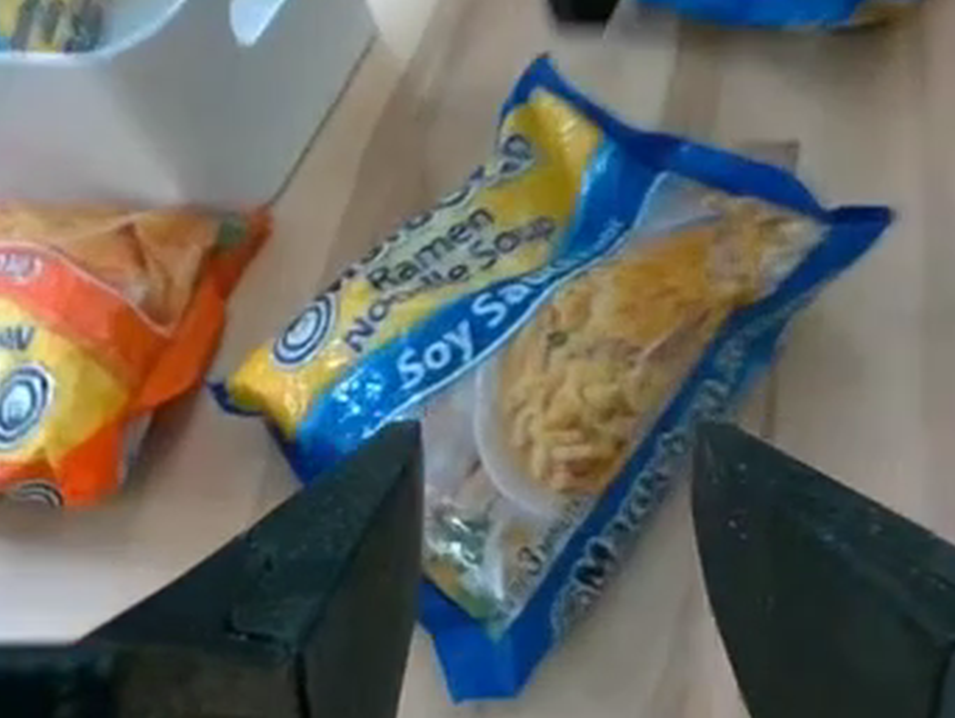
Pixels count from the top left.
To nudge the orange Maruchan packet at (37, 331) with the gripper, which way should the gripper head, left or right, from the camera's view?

left

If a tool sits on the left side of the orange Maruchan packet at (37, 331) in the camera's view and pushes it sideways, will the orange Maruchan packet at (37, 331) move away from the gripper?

no

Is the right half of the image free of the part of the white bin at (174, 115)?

yes

